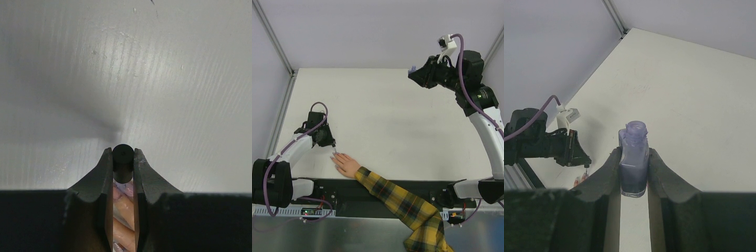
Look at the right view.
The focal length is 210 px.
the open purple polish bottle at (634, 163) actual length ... 48 mm
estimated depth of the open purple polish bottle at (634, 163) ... 118 mm
